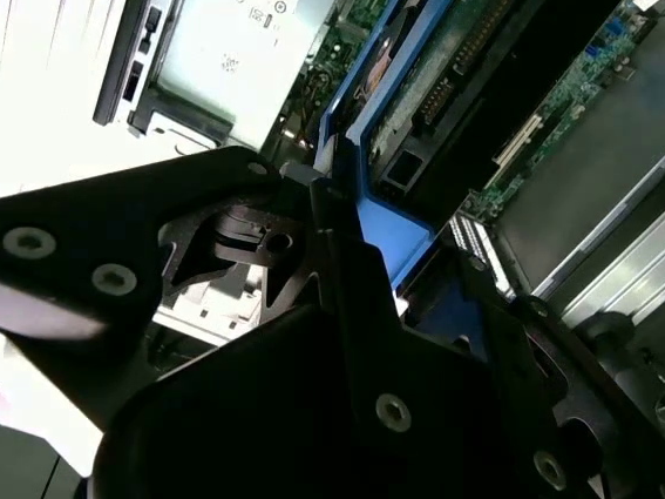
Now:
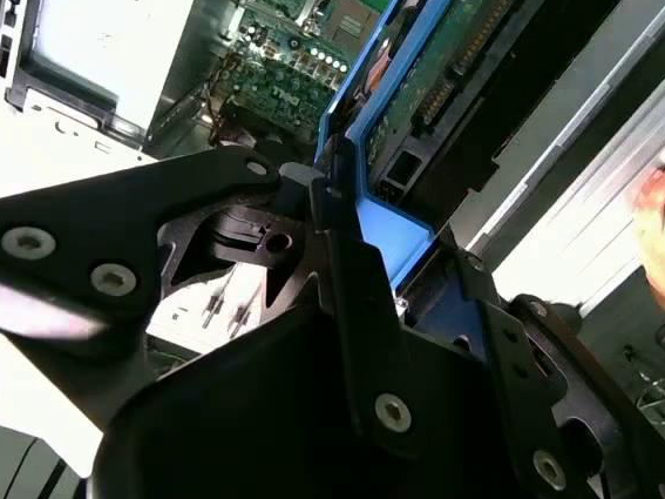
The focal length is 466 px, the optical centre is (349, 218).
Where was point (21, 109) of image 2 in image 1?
[144, 132]
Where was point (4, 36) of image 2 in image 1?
[135, 63]
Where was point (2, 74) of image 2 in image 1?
[129, 98]
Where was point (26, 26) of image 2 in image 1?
[158, 53]
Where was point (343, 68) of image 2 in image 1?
hidden
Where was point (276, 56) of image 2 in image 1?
hidden
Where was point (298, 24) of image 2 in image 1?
hidden
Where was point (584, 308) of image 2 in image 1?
[637, 316]
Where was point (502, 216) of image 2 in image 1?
[598, 234]
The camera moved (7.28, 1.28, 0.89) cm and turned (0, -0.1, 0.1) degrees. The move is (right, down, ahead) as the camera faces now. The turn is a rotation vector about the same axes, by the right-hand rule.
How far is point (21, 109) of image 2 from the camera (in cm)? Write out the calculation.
Same point in image 1: (144, 132)
Lens distortion: small
Without the rotation = (144, 132) rotated by (0, 0.1, -0.1) degrees = (145, 132)
Disparity in x = 145 - 21 = 124 px
Pixels from centre = 145 - 349 = -204 px
Depth = (focal length · move right - pixels from centre · move ahead) / disparity = (466 · 7.28 - (-204) · 0.89) / 124 = (3392.48 - (-181.56)) / 124 = 3574.04 / 124 = 28.8 cm
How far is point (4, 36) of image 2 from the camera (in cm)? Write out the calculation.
Same point in image 1: (135, 63)
Lens distortion: small
Without the rotation = (135, 63) rotated by (0, 0.1, -0.1) degrees = (136, 63)
Disparity in x = 136 - 4 = 132 px
Pixels from centre = 136 - 349 = -213 px
Depth = (focal length · move right - pixels from centre · move ahead) / disparity = (466 · 7.28 - (-213) · 0.89) / 132 = (3392.48 - (-189.57)) / 132 = 3582.05 / 132 = 27.1 cm
